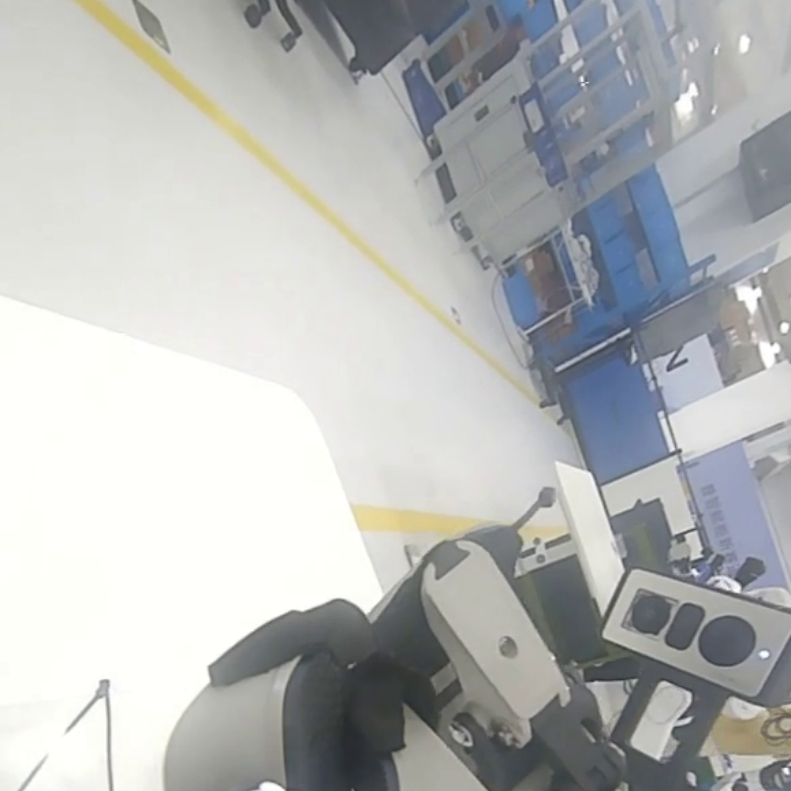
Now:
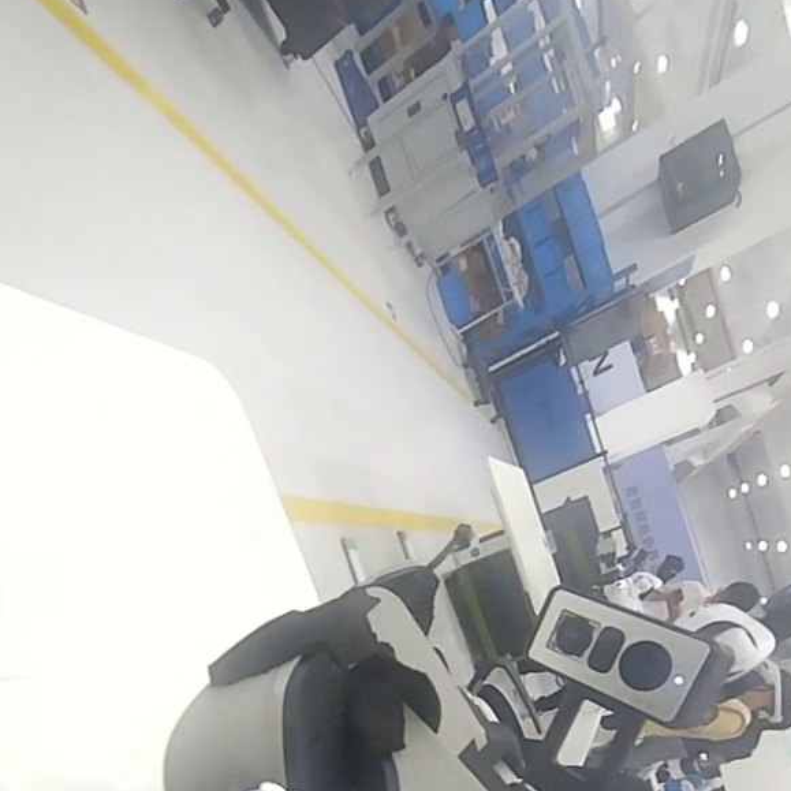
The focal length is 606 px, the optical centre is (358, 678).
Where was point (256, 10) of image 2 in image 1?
[326, 30]
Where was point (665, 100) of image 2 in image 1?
[748, 82]
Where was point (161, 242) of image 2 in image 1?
[236, 263]
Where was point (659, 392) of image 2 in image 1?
[739, 386]
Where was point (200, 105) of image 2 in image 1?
[272, 129]
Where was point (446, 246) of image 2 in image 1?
[512, 248]
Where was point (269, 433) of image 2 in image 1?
[336, 443]
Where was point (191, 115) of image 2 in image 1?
[265, 139]
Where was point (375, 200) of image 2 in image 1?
[441, 207]
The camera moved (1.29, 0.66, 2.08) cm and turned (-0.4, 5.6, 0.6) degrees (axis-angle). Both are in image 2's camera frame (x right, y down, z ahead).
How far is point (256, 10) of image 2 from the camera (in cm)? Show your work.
In image 1: (326, 30)
Lens distortion: small
Corrected for the turn = (326, 30) rotated by (0.4, -5.6, -0.6) degrees = (259, 15)
Shift in y = 15 - 10 = 5 px, too small to triangulate
Depth ≈ 323.4 cm
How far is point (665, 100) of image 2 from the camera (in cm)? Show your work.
In image 1: (748, 82)
Lens distortion: small
Corrected for the turn = (748, 82) rotated by (0.4, -5.6, -0.6) degrees = (665, 103)
Shift in y = 103 - 100 = 3 px, too small to triangulate
Depth ≈ 570.6 cm
